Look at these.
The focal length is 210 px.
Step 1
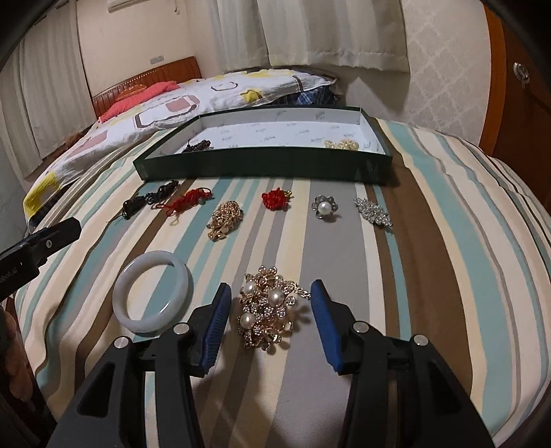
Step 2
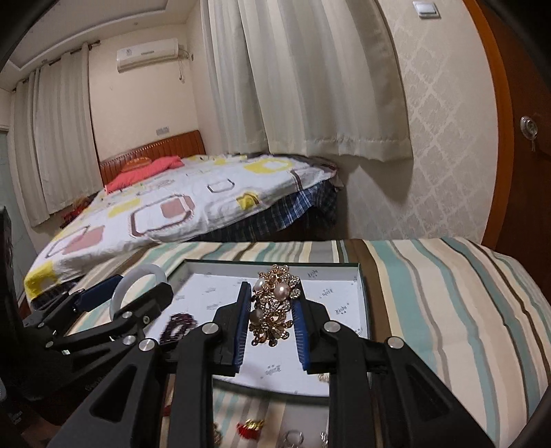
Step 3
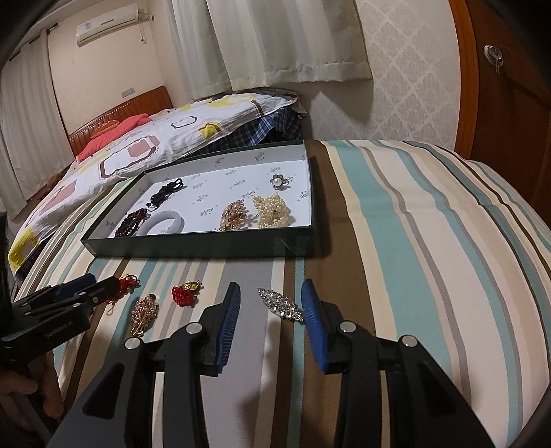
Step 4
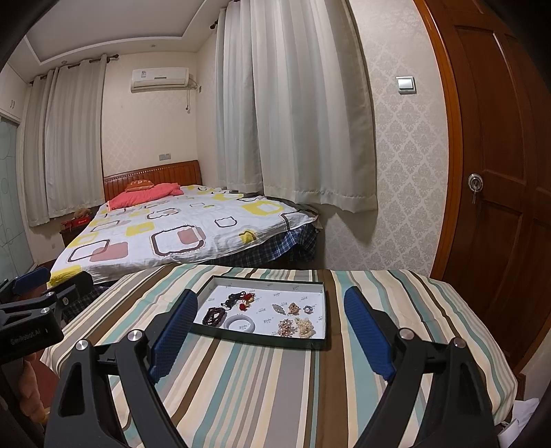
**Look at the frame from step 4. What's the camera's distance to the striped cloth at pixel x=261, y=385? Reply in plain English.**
The range from the camera to the striped cloth at pixel x=261, y=385 is 0.303 metres.

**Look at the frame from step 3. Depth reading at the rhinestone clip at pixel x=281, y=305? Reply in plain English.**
By my estimate, the rhinestone clip at pixel x=281, y=305 is 0.149 metres from the camera.

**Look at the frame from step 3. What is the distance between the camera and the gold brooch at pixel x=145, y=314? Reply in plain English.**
The gold brooch at pixel x=145, y=314 has a depth from the camera of 0.153 metres.

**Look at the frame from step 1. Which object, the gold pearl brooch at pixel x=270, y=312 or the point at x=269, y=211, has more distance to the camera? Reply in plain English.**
Looking at the gold pearl brooch at pixel x=270, y=312 and the point at x=269, y=211, the one further back is the point at x=269, y=211.

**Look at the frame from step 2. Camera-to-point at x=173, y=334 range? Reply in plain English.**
The distance from the camera to the point at x=173, y=334 is 0.264 metres.

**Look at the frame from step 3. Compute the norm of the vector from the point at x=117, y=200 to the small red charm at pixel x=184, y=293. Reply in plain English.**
Straight-line distance, the point at x=117, y=200 to the small red charm at pixel x=184, y=293: 0.273 metres.

